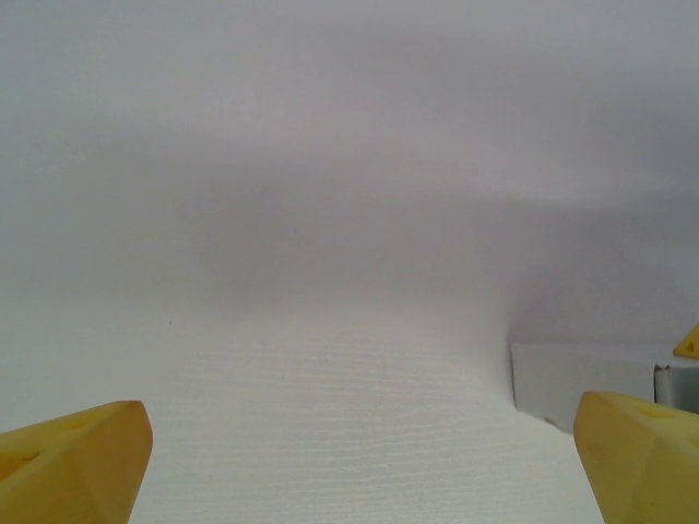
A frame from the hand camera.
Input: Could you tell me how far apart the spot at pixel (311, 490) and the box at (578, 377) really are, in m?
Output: 0.146 m
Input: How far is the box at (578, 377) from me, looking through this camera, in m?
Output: 0.202 m
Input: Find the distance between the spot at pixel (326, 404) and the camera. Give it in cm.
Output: 23.6 cm
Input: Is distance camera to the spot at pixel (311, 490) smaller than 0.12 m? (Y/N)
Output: N
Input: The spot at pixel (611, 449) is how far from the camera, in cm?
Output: 8.1 cm
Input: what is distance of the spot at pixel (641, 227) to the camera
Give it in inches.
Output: 12.6 in
